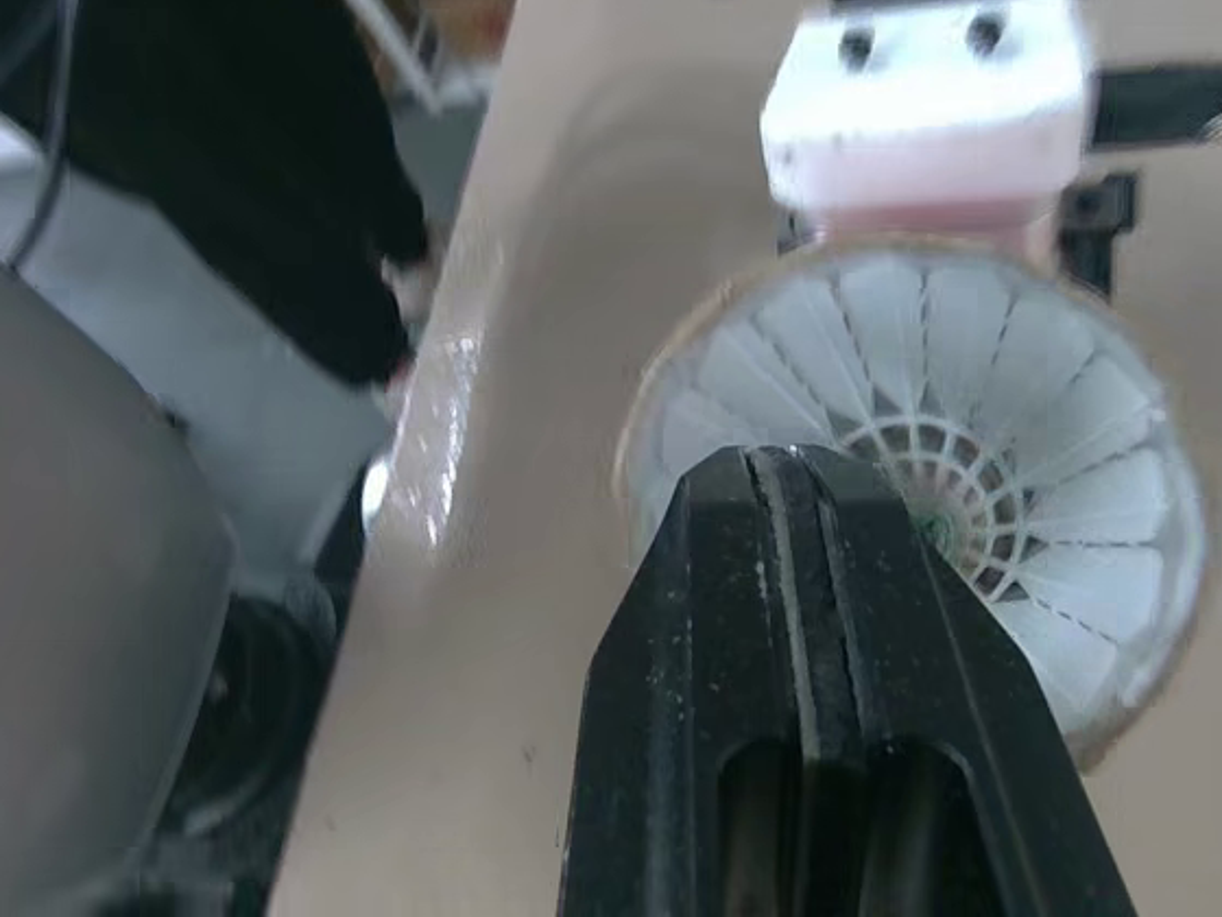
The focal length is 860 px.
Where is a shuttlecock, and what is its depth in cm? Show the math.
Location: (1028, 418)
Endpoints: (666, 344), (1200, 576)
Size in pixels = √((1200 − 666)² + (576 − 344)²) = 582 px
True size ≈ 7.2 cm
Depth = focal length × true size / size in pixels = 860 × 7.2 / 582 = 10.6 cm
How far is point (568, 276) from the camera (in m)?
0.324
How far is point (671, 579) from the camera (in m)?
0.067
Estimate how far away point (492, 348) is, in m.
0.316
